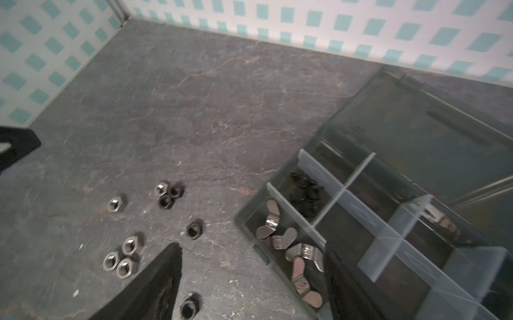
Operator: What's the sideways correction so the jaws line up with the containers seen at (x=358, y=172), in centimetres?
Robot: right 13.4 cm
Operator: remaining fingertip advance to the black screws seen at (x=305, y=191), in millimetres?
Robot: 163 mm
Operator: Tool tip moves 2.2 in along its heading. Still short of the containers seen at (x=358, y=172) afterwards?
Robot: yes
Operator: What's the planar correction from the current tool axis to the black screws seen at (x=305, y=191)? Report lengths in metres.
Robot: right 0.080 m, down 0.083 m
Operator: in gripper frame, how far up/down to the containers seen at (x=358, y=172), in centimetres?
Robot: down 3.3 cm
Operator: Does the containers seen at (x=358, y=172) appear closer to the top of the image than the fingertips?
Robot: yes
